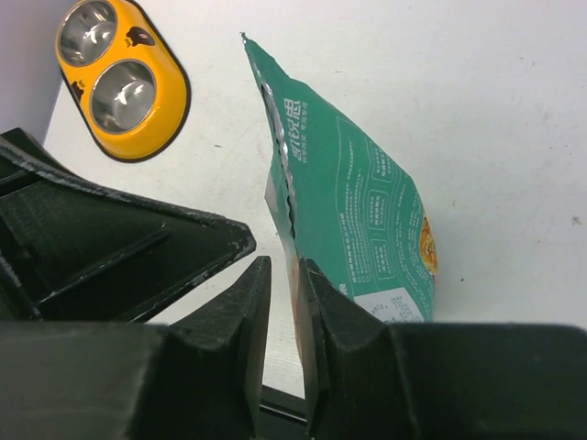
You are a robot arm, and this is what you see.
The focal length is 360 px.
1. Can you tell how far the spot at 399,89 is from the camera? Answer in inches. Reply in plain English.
Along the camera's viewing axis, the spot at 399,89 is 21.2 inches out.
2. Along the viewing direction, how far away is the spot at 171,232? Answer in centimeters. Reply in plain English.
Seen from the camera, the spot at 171,232 lies at a depth of 14.0 centimeters.
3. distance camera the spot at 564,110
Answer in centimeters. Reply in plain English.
The camera sees the spot at 564,110 at a depth of 47.0 centimeters.
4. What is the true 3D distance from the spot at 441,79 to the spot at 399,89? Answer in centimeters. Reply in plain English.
The segment joining the spot at 441,79 and the spot at 399,89 has a length of 6.0 centimeters.
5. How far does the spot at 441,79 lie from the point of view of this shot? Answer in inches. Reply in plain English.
Relative to the camera, the spot at 441,79 sits at a depth of 20.6 inches.
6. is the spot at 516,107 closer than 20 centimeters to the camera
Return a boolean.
False
